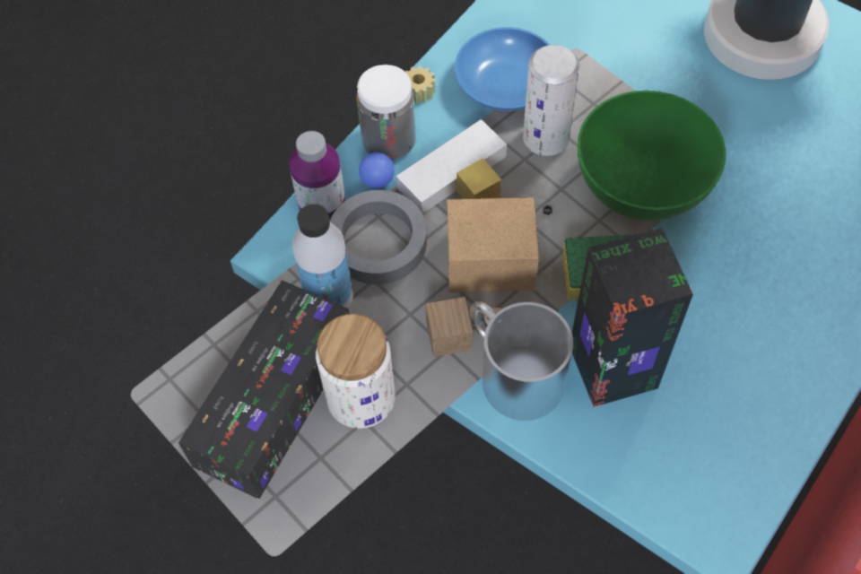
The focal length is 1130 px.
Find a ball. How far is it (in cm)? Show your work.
Pixel: (376, 170)
Opposite edges: (359, 170), (394, 170)
Apparent size = 394 - 359 = 35 px
Real size ~ 3.8 cm
Distance = focal length * real size / apparent size = 1130 * 3.8 / 35 = 122.7 cm
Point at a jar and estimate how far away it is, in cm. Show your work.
Pixel: (387, 111)
Opposite edges: (383, 65), (388, 157)
Apparent size = sqrt((388 - 383)**2 + (157 - 65)**2) = 92 px
Real size ~ 10.4 cm
Distance = focal length * real size / apparent size = 1130 * 10.4 / 92 = 127.7 cm
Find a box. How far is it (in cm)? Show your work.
Pixel: (492, 245)
Opposite edges: (492, 198), (494, 290)
Apparent size = sqrt((494 - 492)**2 + (290 - 198)**2) = 92 px
Real size ~ 9.7 cm
Distance = focal length * real size / apparent size = 1130 * 9.7 / 92 = 119.1 cm
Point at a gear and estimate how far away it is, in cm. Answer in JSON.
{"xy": [421, 83], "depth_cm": 131.5}
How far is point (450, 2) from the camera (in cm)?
234.1
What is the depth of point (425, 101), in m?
1.33
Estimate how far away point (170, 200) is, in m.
2.11
